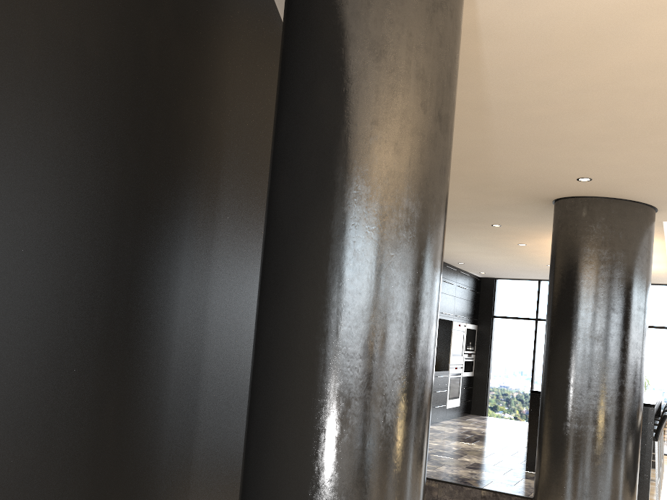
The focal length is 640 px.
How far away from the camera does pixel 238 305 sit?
7.39ft

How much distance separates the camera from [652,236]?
5.17 m

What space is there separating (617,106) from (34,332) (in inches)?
118

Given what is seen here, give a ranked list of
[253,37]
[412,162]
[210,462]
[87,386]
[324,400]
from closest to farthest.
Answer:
1. [87,386]
2. [324,400]
3. [412,162]
4. [210,462]
5. [253,37]

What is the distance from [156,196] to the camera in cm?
149

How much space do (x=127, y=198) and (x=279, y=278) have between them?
1.76 feet

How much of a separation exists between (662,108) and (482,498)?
3729mm

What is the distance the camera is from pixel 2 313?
37.4 inches

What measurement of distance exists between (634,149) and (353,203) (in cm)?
277

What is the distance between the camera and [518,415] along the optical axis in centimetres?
1104

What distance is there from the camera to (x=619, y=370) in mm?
4874

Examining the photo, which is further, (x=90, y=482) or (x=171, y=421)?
(x=171, y=421)

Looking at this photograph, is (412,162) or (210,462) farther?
(210,462)

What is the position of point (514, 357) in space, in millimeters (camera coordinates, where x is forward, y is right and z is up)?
(11240, 3233, -1916)

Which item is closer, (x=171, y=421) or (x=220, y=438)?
(x=171, y=421)

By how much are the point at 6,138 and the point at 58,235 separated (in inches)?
7.9

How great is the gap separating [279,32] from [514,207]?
356 cm

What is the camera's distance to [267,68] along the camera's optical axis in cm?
246

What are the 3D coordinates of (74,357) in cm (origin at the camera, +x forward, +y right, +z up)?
(116, -47, -20)

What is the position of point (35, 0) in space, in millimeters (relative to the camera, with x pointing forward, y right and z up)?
(1007, -450, 375)

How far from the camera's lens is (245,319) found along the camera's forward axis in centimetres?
237

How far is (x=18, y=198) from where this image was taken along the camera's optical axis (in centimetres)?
98

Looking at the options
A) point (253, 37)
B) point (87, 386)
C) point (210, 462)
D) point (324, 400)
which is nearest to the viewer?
point (87, 386)
